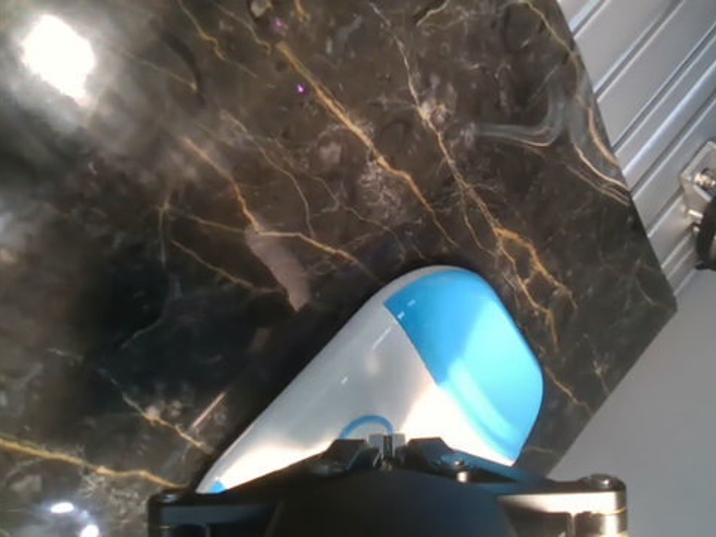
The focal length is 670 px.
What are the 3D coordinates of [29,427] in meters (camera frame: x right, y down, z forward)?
(-0.103, 0.050, 0.220)

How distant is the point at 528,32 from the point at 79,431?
0.221 metres

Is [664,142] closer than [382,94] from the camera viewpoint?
No

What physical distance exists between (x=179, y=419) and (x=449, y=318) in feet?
0.373

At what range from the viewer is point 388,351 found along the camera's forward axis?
275mm

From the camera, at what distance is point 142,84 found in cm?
19.2

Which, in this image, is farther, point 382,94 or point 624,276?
point 624,276

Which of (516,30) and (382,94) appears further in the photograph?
(516,30)

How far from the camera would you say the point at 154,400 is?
9.56 inches

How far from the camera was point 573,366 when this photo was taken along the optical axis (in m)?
0.412

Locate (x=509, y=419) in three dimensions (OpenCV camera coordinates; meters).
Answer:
(0.075, 0.075, 0.331)

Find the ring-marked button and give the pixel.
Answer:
(366, 430)

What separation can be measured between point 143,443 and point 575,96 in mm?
230

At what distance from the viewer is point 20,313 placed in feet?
0.664

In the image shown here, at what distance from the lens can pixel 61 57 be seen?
17.8 cm

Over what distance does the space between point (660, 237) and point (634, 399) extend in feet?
0.544

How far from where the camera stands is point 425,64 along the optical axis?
24.4 cm

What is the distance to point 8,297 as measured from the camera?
0.198m
